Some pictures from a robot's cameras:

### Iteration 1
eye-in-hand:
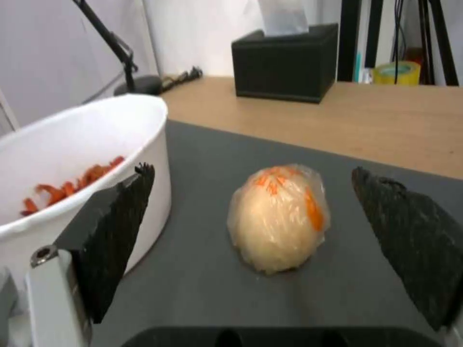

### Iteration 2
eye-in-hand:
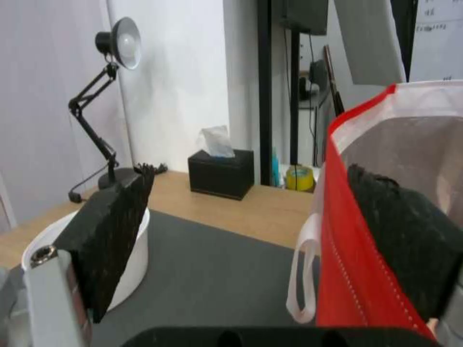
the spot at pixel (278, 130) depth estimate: 1.36 m
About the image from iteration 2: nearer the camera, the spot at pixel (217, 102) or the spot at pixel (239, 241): the spot at pixel (239, 241)
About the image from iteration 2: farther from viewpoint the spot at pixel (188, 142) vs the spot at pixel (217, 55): the spot at pixel (188, 142)
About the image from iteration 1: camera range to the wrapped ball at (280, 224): 0.20 m
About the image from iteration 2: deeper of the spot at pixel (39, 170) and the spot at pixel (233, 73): the spot at pixel (39, 170)
